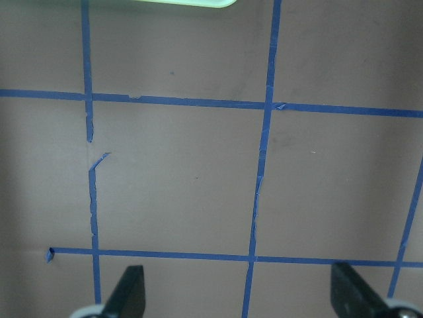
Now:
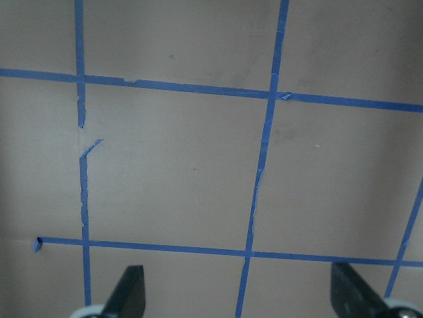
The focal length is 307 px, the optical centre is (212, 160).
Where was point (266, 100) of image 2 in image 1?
[263, 110]
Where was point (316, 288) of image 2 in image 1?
[319, 291]
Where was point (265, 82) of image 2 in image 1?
[260, 94]
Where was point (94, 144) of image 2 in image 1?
[102, 157]
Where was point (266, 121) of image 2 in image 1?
[263, 130]
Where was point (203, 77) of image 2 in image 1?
[203, 91]
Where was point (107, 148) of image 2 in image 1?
[114, 160]
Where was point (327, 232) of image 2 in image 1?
[327, 235]
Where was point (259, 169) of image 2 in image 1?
[258, 177]
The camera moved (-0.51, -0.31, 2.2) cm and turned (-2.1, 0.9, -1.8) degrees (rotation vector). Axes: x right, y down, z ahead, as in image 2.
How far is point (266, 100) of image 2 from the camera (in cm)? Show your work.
In image 1: (263, 110)
Lens distortion: small
Without the rotation = (263, 110) rotated by (2.1, -0.9, 1.8) degrees = (260, 100)
Parallax in x = 260 − 266 = -6 px, too small to triangulate
Estimated depth ≈ 39.3 cm
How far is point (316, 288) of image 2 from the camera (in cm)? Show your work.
In image 1: (319, 291)
Lens distortion: small
Without the rotation = (319, 291) rotated by (2.1, -0.9, 1.8) degrees = (308, 280)
Parallax in x = 308 − 316 = -8 px, too small to triangulate
Estimated depth ≈ 48.5 cm
